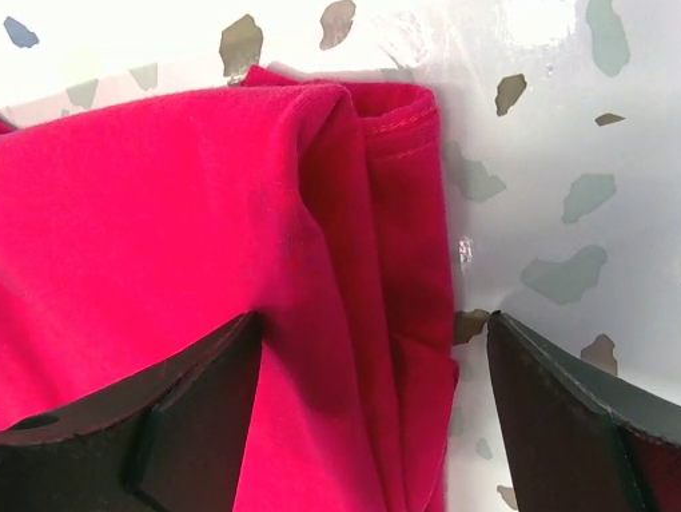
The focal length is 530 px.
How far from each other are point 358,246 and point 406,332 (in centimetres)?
3.1

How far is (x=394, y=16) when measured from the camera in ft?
0.424

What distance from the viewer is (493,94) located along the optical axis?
0.411 ft

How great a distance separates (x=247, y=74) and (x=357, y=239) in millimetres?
61

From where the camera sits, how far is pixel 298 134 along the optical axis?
0.385ft

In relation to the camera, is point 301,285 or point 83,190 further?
point 83,190

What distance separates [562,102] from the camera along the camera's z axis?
119 millimetres

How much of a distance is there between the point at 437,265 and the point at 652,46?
70 mm

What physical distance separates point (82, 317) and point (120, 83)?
82mm

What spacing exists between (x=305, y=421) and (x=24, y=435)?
0.285 feet

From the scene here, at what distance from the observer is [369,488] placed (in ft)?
0.478

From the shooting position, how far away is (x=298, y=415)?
0.147 meters

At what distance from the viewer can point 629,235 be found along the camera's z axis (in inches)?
4.84

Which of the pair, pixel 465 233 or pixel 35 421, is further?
pixel 465 233

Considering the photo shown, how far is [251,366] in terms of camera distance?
139 mm

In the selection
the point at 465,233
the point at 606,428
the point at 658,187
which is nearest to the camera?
the point at 606,428

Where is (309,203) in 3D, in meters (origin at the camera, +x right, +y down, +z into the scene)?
(-0.007, -0.012, 0.126)

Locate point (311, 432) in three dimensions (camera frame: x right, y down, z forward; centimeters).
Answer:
(-0.8, 4.8, 14.4)

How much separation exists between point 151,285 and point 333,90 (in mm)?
89

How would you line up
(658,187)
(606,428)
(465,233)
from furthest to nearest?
1. (465,233)
2. (658,187)
3. (606,428)

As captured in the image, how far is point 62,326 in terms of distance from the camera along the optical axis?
19.9 centimetres

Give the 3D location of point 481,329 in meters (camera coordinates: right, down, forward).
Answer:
(0.041, 0.021, 0.151)

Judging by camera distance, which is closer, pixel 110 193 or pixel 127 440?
pixel 127 440
